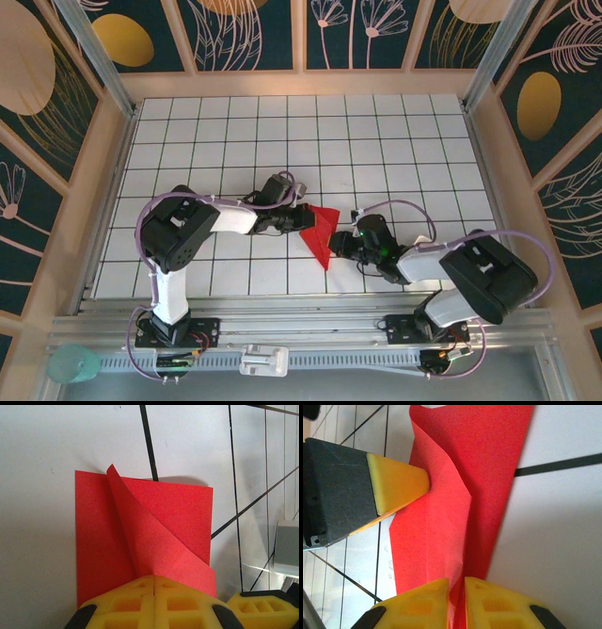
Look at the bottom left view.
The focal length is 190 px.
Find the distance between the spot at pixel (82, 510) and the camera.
2.8 inches.
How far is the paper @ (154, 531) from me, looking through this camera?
3.7 inches.
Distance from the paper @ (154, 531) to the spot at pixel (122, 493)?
1.0 inches.
